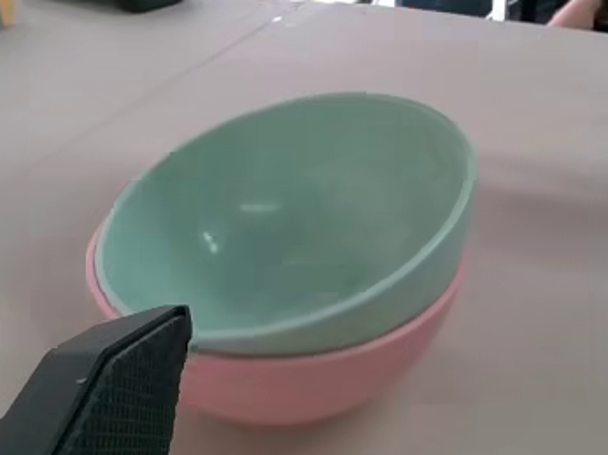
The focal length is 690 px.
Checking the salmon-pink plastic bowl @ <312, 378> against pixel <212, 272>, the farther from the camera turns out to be pixel <212, 272>.
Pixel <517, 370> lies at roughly 25.8 centimetres from the camera.
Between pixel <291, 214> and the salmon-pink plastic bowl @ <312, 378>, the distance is 11.2 centimetres.
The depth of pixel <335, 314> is 18.4 centimetres.
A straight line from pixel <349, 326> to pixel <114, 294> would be 7.7 centimetres long.
